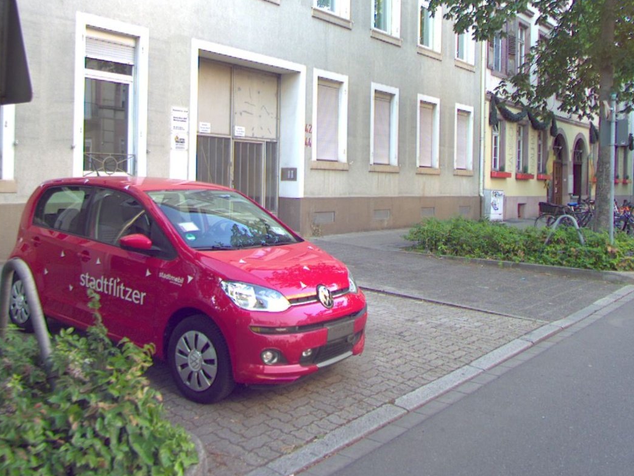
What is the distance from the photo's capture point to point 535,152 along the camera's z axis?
25.6 m

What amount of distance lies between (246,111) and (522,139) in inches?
606

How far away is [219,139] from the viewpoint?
15269 millimetres

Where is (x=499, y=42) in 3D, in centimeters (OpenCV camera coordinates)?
(681, -711, 2311)

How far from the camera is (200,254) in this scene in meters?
4.24

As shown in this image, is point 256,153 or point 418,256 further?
point 256,153

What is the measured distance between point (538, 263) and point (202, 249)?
8.27 metres

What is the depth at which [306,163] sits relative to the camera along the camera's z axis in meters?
13.9

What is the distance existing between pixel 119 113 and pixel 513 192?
54.6 feet

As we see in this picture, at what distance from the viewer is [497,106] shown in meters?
22.0

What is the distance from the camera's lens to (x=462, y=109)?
20.5 metres

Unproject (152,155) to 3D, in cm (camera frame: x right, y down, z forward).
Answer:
(-293, -140, 1046)

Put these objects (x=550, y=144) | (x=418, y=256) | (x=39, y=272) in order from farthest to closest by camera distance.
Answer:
(x=550, y=144)
(x=418, y=256)
(x=39, y=272)

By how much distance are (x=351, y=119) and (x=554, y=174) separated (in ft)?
49.3

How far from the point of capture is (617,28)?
12010 millimetres

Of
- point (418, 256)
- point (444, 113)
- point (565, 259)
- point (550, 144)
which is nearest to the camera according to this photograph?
point (565, 259)

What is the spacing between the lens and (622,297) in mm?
8854

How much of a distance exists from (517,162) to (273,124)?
1350 cm

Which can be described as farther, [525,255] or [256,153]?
[256,153]

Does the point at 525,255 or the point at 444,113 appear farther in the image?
the point at 444,113

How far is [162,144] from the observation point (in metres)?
10.6

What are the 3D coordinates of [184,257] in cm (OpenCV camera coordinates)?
(-95, 13, 427)

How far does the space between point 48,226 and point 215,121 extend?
7.47m
